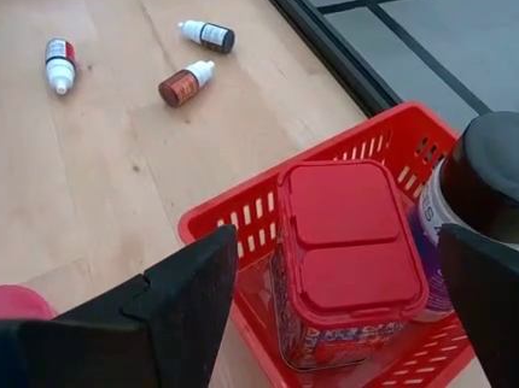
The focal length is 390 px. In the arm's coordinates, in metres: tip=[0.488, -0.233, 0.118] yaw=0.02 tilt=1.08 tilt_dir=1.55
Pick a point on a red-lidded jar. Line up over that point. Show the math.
Red-lidded jar: pixel (351, 237)
Where the gripper would land: (324, 282)
Offset right in the image ≈ 0.010 m
Offset up in the image ≈ 0.017 m
Image right, in the arm's axes = (cos(yaw), sin(yaw)) = (cos(0.02), sin(0.02)) = (1.000, 0.020)
Image up, in the arm's axes = (-sin(yaw), cos(yaw)) = (-0.020, 1.000)
Move = offset right × image right + offset up × image up = 0.010 × (1.000, 0.020) + 0.017 × (-0.020, 1.000) = (0.010, 0.017) m
New position = tip + move = (0.488, -0.233) + (0.010, 0.017) = (0.498, -0.216) m
Length of the move = √(0.010² + 0.017²) = 0.01972 m
Already lined up (within 0.02 m)? 0.01972 < 0.02, so yes
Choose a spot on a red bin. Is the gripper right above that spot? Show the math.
Red bin: pixel (395, 152)
Where the gripper would land: (324, 282)
Offset right in the image ≈ 0.053 m
Offset up in the image ≈ 0.109 m
Image right, in the arm's axes = (cos(yaw), sin(yaw)) = (cos(0.02), sin(0.02)) = (1.000, 0.020)
Image up, in the arm's axes = (-sin(yaw), cos(yaw)) = (-0.020, 1.000)
Move = offset right × image right + offset up × image up = 0.053 × (1.000, 0.020) + 0.109 × (-0.020, 1.000) = (0.051, 0.110) m
New position = tip + move = (0.488, -0.233) + (0.051, 0.110) = (0.539, -0.123) m
Length of the move = √(0.051² + 0.110²) = 0.121 m
Lined up (within 0.02 m)? 0.121 ≥ 0.02, so no
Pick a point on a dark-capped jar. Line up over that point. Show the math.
Dark-capped jar: pixel (509, 183)
Where the gripper would land: (324, 282)
Offset right in the image ≈ 0.055 m
Offset up in the image ≈ 0.022 m
Image right, in the arm's axes = (cos(yaw), sin(yaw)) = (cos(0.02), sin(0.02)) = (1.000, 0.020)
Image up, in the arm's axes = (-sin(yaw), cos(yaw)) = (-0.020, 1.000)
Move = offset right × image right + offset up × image up = 0.055 × (1.000, 0.020) + 0.022 × (-0.020, 1.000) = (0.055, 0.023) m
New position = tip + move = (0.488, -0.233) + (0.055, 0.023) = (0.543, -0.210) m
Length of the move = √(0.055² + 0.023²) = 0.060 m
Already lined up (within 0.02 m)? 0.060 ≥ 0.02, so no
